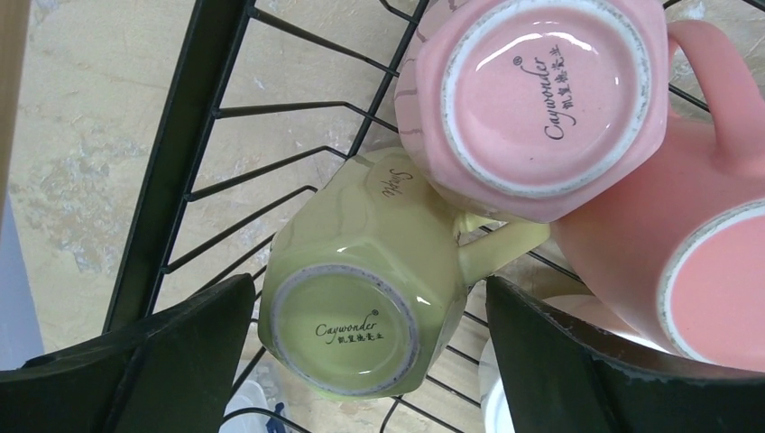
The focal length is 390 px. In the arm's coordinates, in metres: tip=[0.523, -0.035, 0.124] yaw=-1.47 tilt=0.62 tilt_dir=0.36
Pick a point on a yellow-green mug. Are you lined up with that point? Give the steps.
Yellow-green mug: at (373, 272)
Going straight down, the gripper lands at: (368, 282)
Error right in the picture ≈ 0.009 m
Error up in the picture ≈ 0.018 m
Picture right, in the arm's axes = (cos(yaw), sin(yaw)) = (cos(-1.47), sin(-1.47)) = (0.101, -0.995)
Picture up, in the arm's axes = (-sin(yaw), cos(yaw)) = (0.995, 0.101)
Move = error right × picture right + error up × picture up = 0.009 × (0.101, -0.995) + 0.018 × (0.995, 0.101) = (0.019, -0.007) m
Target = tip + move = (0.523, -0.035) + (0.019, -0.007) = (0.542, -0.042) m
Length of the move = √(0.019² + (-0.007)²) = 0.02025 m
Lined up (within 0.02 m)? 0.02025 ≥ 0.02, so no
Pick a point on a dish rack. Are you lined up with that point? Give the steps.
Dish rack: at (221, 17)
Going straight down, the gripper lands at: (368, 282)
Error right in the picture ≈ -0.022 m
Error up in the picture ≈ 0.082 m
Picture right, in the arm's axes = (cos(yaw), sin(yaw)) = (cos(-1.47), sin(-1.47)) = (0.101, -0.995)
Picture up, in the arm's axes = (-sin(yaw), cos(yaw)) = (0.995, 0.101)
Move = error right × picture right + error up × picture up = -0.022 × (0.101, -0.995) + 0.082 × (0.995, 0.101) = (0.079, 0.030) m
Target = tip + move = (0.523, -0.035) + (0.079, 0.030) = (0.602, -0.005) m
Length of the move = √(0.079² + 0.030²) = 0.085 m
Lined up (within 0.02 m)? 0.085 ≥ 0.02, so no
